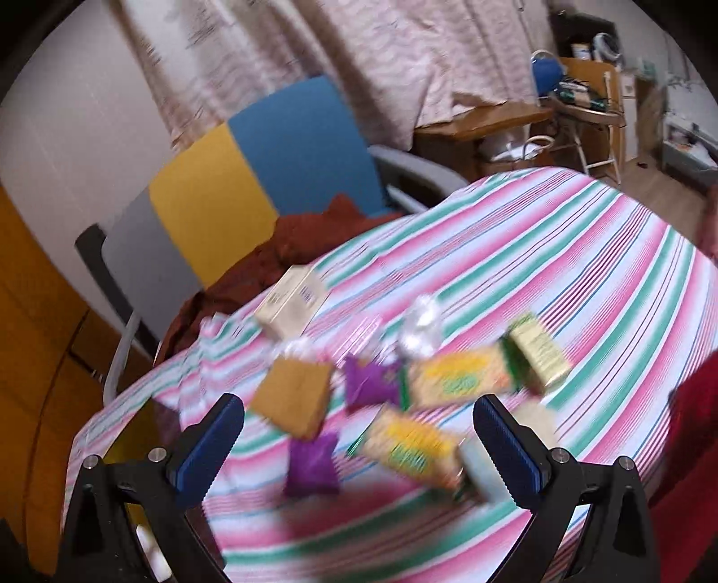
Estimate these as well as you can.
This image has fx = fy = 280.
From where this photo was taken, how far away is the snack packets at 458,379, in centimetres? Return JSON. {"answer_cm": 23.1}
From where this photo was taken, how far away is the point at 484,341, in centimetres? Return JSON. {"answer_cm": 26.4}
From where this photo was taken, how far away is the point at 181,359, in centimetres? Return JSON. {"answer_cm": 47.0}
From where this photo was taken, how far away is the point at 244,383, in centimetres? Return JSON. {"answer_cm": 35.3}
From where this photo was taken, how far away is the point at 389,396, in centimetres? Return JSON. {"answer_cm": 25.1}
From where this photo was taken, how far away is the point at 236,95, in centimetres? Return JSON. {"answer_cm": 74.0}
